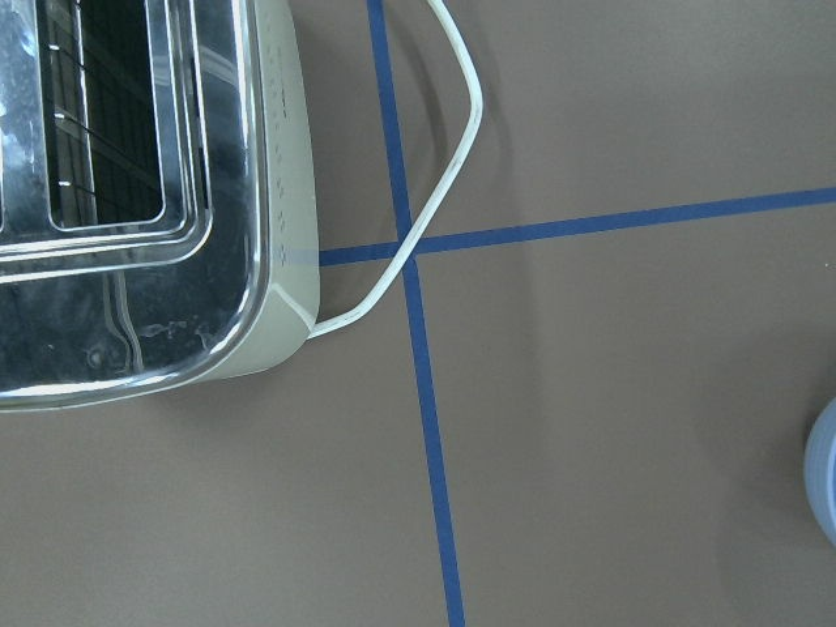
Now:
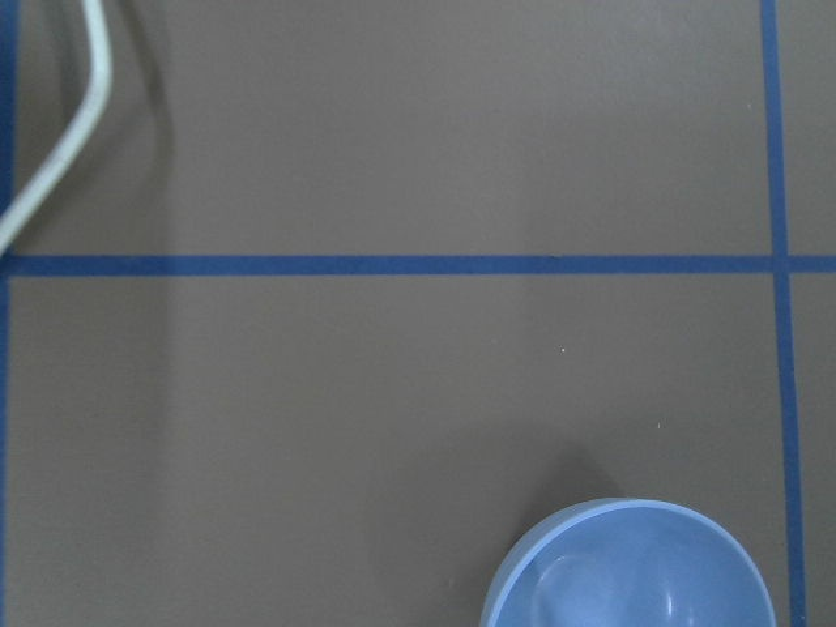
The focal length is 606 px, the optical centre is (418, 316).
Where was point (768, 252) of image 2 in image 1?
out of view
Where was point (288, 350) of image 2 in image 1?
[616, 287]
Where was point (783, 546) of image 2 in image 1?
out of view
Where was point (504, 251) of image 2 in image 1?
[770, 191]
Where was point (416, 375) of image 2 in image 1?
[714, 296]
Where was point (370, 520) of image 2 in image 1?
[694, 410]
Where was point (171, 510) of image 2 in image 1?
[549, 413]
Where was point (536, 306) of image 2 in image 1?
[801, 231]
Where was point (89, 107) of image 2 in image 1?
[468, 123]
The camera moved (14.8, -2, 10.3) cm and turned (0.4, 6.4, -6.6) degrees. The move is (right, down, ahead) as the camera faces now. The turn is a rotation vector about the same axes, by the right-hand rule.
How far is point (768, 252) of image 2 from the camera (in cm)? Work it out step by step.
Match in image 1: out of view, so can't triangulate
Depth: about 34.2 cm
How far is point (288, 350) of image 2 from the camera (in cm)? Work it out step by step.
Match in image 1: (616, 287)
Lens distortion: small
With the camera's turn undone = (616, 287) rotated by (-0.4, -6.4, 6.6) degrees = (545, 310)
Shift in x = 545 - 288 = 257 px
Pixels from centre = 545 - 418 = 127 px
Depth = (focal length * move right - pixels from centre * move ahead) / shift = (606 * 14.8 - 127 * 10.3) / 257 = (8968.8 - 1308.1) / 257 = 7660.7 / 257 = 29.8 cm
